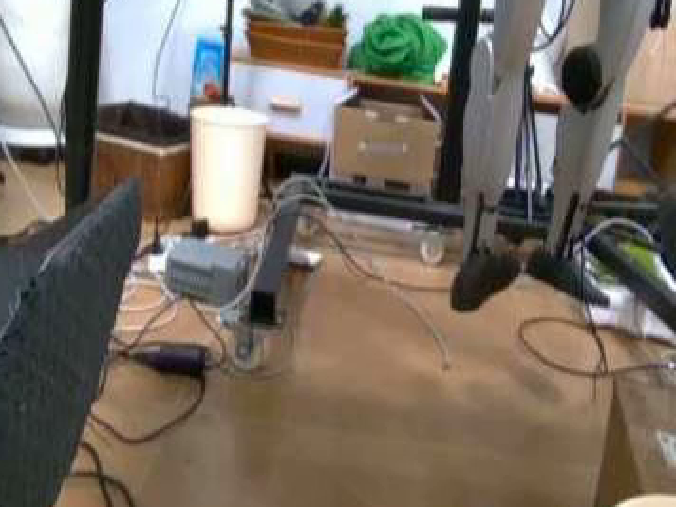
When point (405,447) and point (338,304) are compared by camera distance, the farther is point (338,304).
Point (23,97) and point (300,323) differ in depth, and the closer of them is point (300,323).
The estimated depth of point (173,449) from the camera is 108 centimetres.
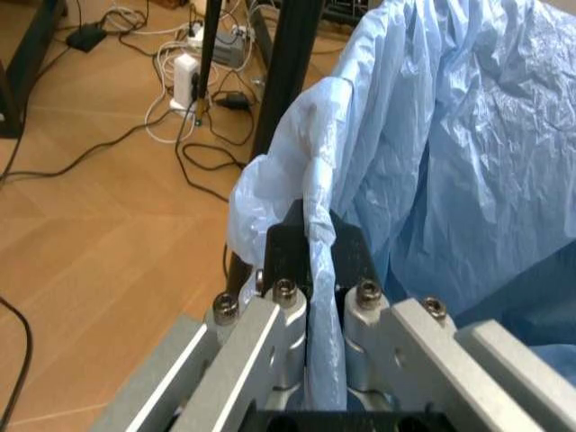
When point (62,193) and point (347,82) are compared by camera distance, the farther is point (62,193).
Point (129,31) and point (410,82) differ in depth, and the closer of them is point (410,82).
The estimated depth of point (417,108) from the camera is 15 centimetres.
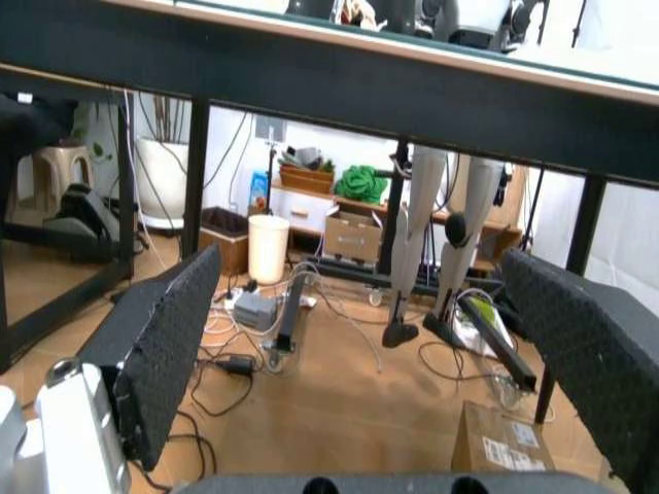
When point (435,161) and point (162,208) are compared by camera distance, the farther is point (162,208).
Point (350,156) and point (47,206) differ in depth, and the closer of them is point (47,206).
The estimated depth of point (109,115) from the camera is 247 centimetres.
